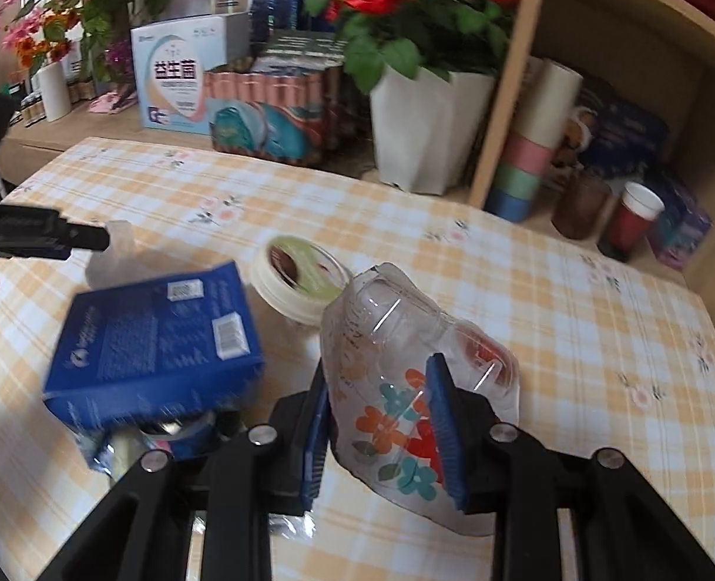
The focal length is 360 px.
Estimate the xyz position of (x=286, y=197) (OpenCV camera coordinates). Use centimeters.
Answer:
(-8.7, -11.2, 42.1)

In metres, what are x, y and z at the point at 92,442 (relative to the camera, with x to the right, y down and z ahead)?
(-0.180, 0.103, 0.179)

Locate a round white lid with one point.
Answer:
(302, 278)

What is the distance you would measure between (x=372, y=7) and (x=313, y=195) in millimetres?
233

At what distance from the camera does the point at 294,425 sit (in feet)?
0.29

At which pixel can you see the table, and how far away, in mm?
(587, 313), 330 mm

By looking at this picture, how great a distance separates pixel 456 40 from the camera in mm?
325

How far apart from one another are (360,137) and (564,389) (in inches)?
20.85

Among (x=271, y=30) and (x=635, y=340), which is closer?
(x=635, y=340)

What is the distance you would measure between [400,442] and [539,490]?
0.07 m

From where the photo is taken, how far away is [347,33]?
1.091ft

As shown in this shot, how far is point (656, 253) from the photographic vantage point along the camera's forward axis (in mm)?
458

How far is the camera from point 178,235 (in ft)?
1.18

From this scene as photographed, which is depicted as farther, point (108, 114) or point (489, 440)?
point (108, 114)

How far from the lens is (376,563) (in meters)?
0.17

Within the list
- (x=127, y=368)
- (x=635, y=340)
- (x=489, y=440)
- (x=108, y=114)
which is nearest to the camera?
(x=489, y=440)

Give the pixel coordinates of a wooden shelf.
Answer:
(675, 78)

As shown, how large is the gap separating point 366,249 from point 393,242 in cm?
3.2

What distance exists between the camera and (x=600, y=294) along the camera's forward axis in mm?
351

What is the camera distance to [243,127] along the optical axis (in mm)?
485
